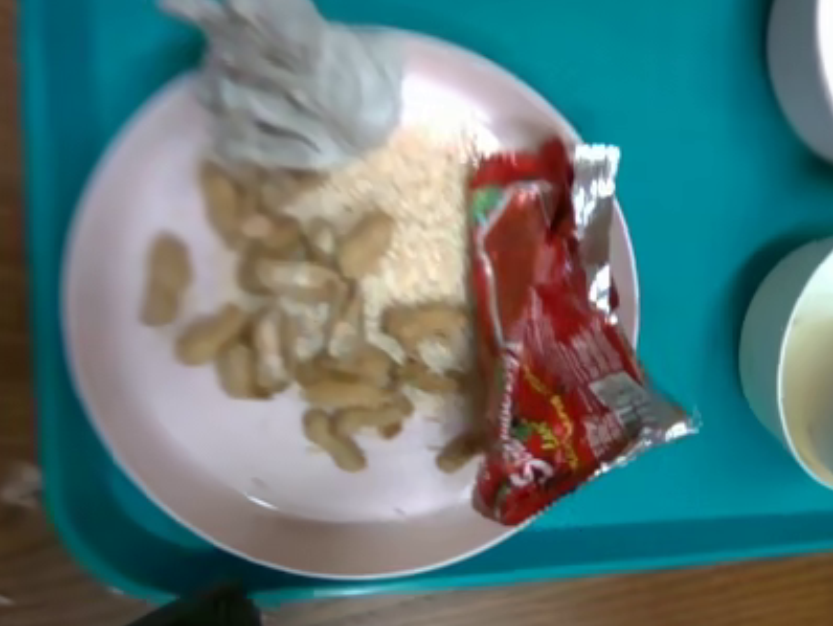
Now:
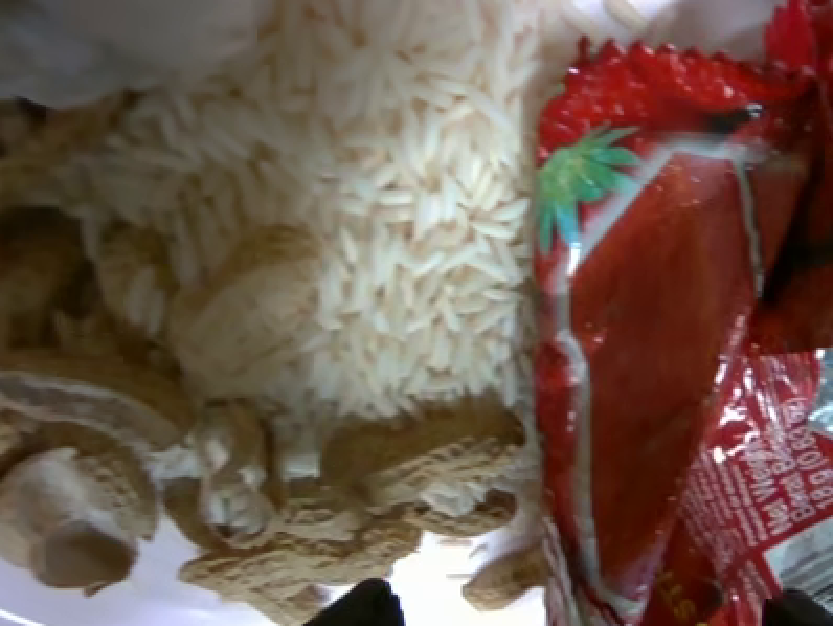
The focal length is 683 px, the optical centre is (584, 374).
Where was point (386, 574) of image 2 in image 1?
[398, 429]
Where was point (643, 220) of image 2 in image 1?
[506, 204]
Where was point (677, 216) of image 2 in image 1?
[517, 201]
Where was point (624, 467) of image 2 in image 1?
[508, 287]
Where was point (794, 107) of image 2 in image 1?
[550, 165]
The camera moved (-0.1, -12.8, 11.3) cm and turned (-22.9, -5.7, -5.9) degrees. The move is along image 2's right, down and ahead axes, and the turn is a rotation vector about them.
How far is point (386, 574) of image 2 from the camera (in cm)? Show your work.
Same point in image 1: (398, 429)
Lens distortion: small
Without the rotation = (398, 429) rotated by (22.9, 5.7, 5.9) degrees = (472, 133)
Parallax in y = 133 - 574 = -441 px
Pixels from centre = 133 - 374 = -241 px
Depth = (focal length × move down - pixels from centre × move ahead) / parallax = (683 × (-12.8) - (-241) × 11.3) / (-441) = (-8742.4 - (-2723.3)) / (-441) = -6019.1 / (-441) = 13.6 cm
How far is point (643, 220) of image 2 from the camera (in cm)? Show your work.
Same point in image 1: (506, 204)
Lens distortion: small
Without the rotation = (506, 204) rotated by (22.9, 5.7, 5.9) degrees = (604, -141)
Parallax in y = -141 - 220 = -361 px
Pixels from centre = -141 - 374 = -515 px
Depth = (focal length × move down - pixels from centre × move ahead) / parallax = (683 × (-12.8) - (-515) × 11.3) / (-361) = (-8742.4 - (-5819.5)) / (-361) = -2922.9 / (-361) = 8.1 cm
